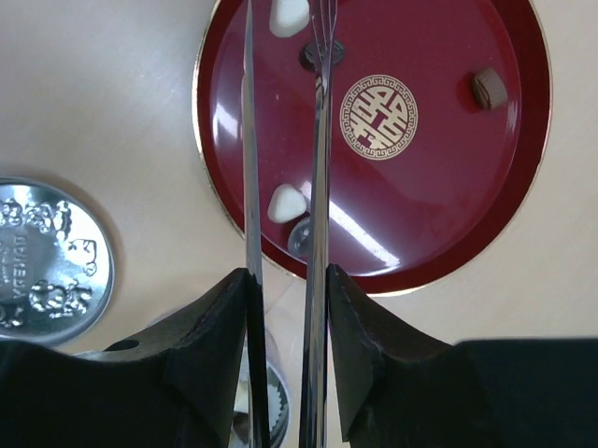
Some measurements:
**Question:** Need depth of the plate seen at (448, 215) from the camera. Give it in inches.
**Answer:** Measured from the camera, the plate seen at (448, 215) is 13.5 in away.

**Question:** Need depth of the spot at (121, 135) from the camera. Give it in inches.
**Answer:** Measured from the camera, the spot at (121, 135) is 10.9 in away.

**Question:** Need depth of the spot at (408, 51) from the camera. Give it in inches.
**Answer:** Measured from the camera, the spot at (408, 51) is 12.0 in away.

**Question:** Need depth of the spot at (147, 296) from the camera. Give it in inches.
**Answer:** Measured from the camera, the spot at (147, 296) is 12.0 in away.

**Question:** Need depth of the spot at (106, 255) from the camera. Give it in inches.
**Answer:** Measured from the camera, the spot at (106, 255) is 11.4 in away.

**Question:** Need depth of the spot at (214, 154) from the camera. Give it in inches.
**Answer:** Measured from the camera, the spot at (214, 154) is 11.2 in away.

